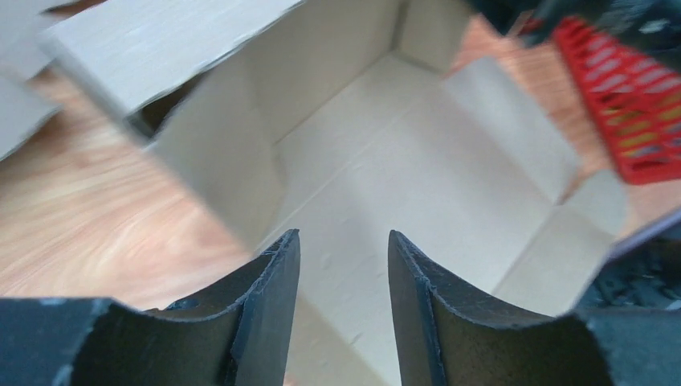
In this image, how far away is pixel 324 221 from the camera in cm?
31.4

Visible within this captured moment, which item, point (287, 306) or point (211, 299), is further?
point (287, 306)

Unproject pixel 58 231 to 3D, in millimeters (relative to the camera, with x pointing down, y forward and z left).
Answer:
(26, 261, 220)

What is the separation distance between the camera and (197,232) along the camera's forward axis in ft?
0.94

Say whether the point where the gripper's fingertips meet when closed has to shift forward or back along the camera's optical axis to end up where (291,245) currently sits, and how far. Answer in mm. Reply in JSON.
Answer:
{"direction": "back", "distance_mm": 23}

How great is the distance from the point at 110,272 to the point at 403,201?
25.4 cm

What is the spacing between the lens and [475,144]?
37.4 cm

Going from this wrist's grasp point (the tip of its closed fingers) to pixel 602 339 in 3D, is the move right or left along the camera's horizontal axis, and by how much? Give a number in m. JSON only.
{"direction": "right", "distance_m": 0.025}

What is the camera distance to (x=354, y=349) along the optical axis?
11.54 inches

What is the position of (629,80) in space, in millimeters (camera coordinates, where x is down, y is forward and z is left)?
(-127, 376, -310)

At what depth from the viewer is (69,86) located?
0.29 meters

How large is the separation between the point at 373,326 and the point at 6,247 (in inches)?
11.30

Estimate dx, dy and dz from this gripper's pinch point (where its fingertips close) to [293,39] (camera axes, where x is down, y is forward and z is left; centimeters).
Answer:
(-11.8, 7.1, 3.3)

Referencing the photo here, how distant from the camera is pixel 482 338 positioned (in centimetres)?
4.9

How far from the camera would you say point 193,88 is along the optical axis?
133 mm

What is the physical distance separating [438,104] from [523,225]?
0.511ft

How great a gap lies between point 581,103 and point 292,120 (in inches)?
14.57

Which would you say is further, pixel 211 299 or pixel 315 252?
pixel 315 252

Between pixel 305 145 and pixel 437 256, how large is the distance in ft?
0.54

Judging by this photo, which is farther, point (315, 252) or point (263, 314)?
point (315, 252)

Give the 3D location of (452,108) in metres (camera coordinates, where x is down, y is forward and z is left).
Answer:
(-0.095, 0.374, -0.114)

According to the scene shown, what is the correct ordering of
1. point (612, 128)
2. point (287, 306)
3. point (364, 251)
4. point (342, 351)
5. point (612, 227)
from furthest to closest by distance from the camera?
point (612, 128)
point (612, 227)
point (364, 251)
point (342, 351)
point (287, 306)

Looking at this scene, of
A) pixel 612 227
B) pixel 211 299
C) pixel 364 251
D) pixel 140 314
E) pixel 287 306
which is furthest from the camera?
pixel 612 227

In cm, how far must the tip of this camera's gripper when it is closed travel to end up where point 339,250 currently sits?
16.4

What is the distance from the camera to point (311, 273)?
29.9 cm

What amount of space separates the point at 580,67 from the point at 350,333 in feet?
1.36

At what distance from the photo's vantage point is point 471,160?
36.9cm
